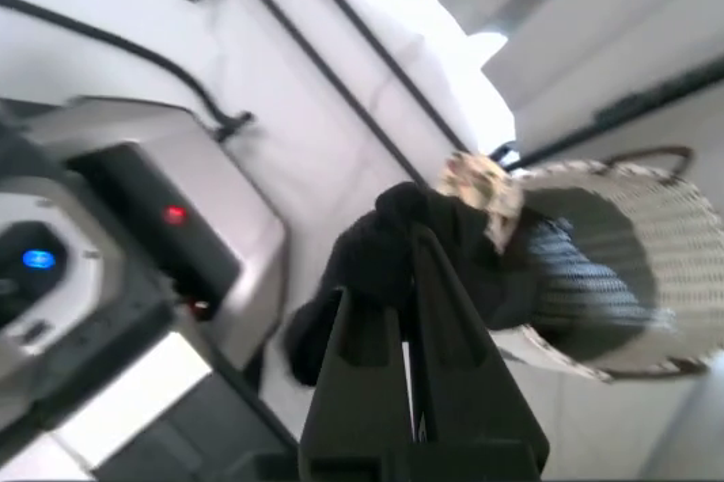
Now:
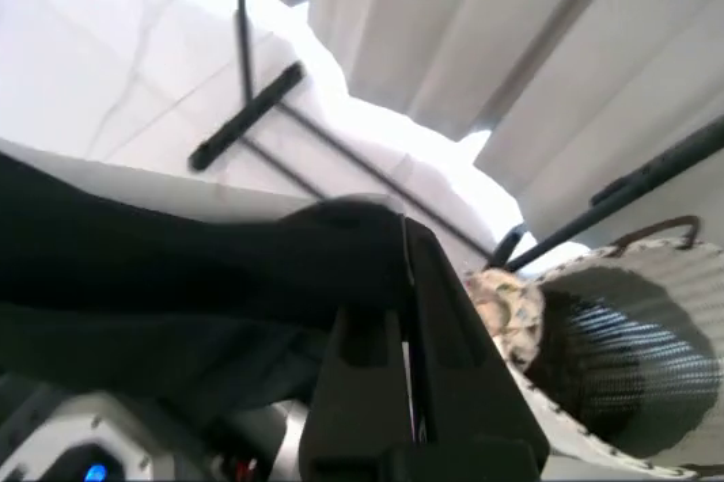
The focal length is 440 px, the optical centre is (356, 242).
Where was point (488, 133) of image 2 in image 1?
[504, 40]
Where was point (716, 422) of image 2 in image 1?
[640, 345]
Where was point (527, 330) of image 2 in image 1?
[502, 220]
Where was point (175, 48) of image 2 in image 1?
out of view
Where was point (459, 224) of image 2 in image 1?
[452, 125]
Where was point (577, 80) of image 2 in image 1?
out of view
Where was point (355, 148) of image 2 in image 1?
[364, 18]
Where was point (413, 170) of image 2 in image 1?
[419, 57]
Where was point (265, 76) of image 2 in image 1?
out of view
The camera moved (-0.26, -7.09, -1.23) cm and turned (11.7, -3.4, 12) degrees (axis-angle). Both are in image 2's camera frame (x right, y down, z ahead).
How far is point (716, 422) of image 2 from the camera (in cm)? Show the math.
In image 1: (640, 345)
Lens distortion: too large to triangulate
Depth ≈ 68.7 cm
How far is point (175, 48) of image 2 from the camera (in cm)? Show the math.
In image 1: out of view, so can't triangulate
Depth ≈ 115.2 cm
